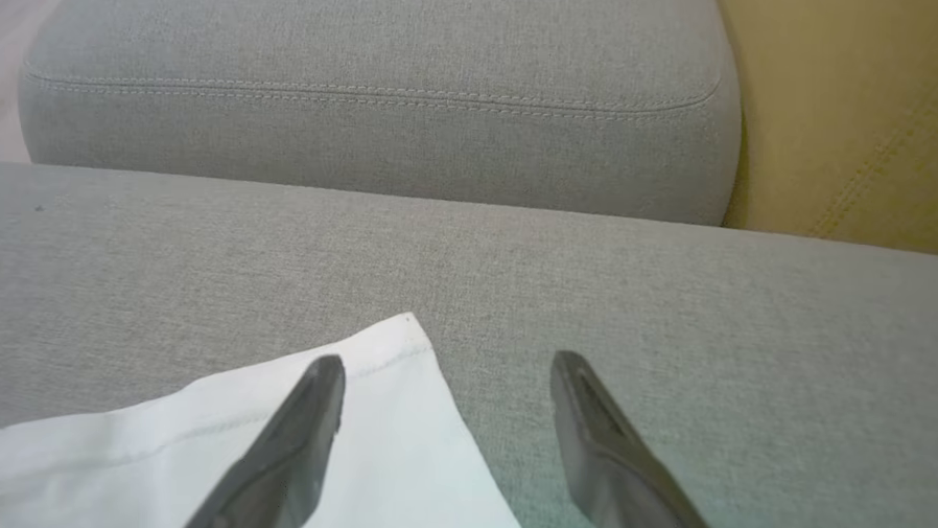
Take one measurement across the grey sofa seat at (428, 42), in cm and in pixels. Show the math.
True span ≈ 50.7 cm
Edges: (59, 9), (732, 70)
Span in the image = √((732 − 59)² + (70 − 9)²) = 676 px
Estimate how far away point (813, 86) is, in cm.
31.8
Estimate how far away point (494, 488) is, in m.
0.140
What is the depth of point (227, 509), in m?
0.070
